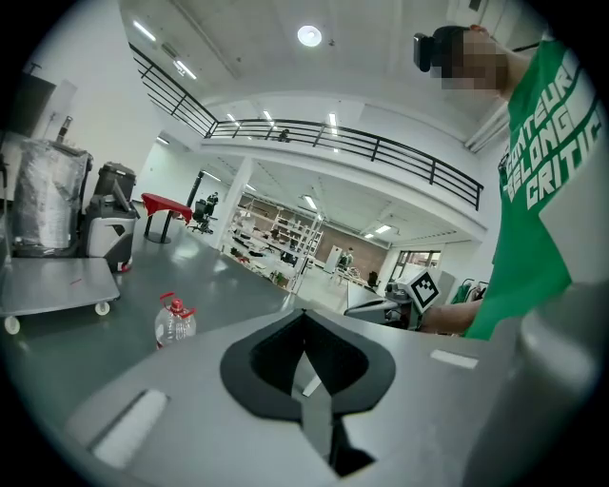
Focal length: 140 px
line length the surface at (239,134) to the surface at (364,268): 754 cm.
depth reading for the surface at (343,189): 356 cm.
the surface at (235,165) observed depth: 468 cm.
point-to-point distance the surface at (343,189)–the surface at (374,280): 515 cm.
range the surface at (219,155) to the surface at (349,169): 381 cm.
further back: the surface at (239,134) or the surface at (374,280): The surface at (374,280).
